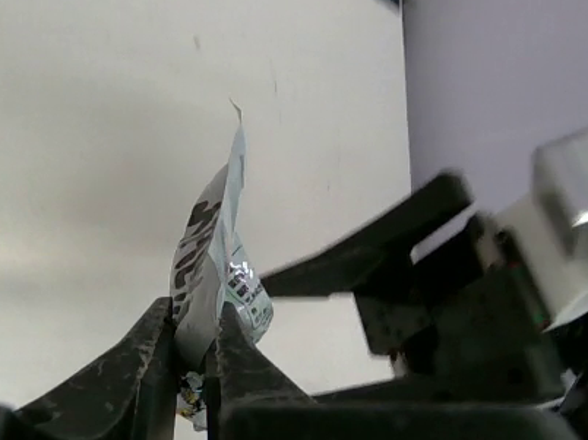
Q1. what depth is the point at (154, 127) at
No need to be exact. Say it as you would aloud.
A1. fifty-one centimetres

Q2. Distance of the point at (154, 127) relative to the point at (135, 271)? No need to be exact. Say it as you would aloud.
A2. thirteen centimetres

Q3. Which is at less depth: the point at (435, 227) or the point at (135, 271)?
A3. the point at (435, 227)

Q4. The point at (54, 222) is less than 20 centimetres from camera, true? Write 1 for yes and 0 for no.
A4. 0

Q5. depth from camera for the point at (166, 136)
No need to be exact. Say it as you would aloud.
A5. fifty-two centimetres

